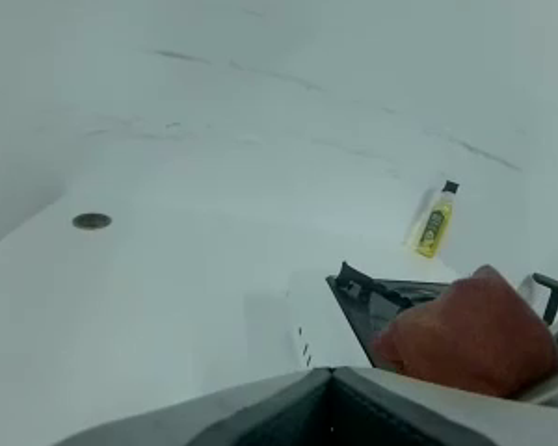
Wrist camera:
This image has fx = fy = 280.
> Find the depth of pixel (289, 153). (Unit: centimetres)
Pixel (289, 153) sits about 59.2 cm away.
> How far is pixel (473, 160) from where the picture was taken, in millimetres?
I'd estimate 655 mm.
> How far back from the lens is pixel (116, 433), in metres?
Looks like 0.054 m.
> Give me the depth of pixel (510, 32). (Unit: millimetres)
The depth is 525 mm.
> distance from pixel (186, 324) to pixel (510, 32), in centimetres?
Looks like 98.9 cm.
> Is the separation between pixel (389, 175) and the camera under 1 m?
Yes.
